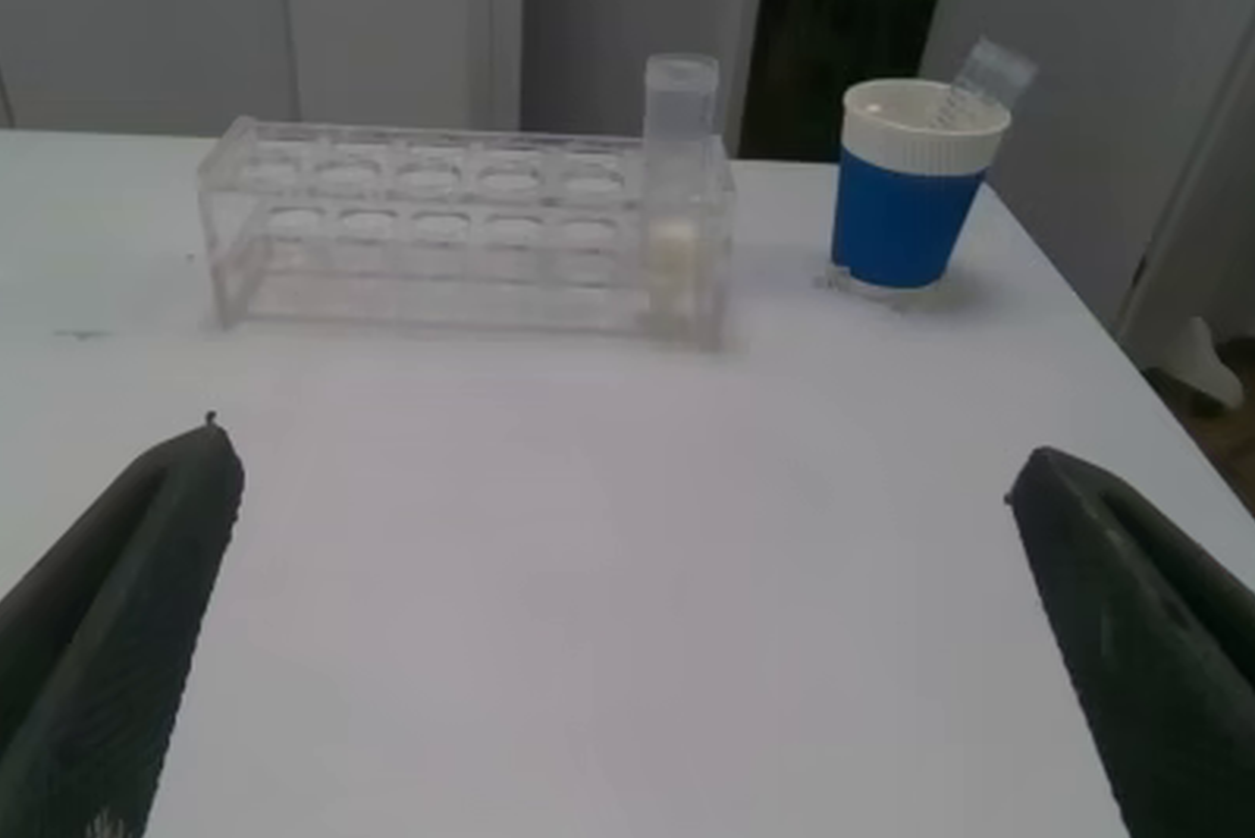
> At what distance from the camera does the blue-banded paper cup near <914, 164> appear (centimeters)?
47.0cm
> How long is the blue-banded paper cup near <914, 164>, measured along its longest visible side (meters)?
0.101m
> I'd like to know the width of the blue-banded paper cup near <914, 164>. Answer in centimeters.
6.6cm
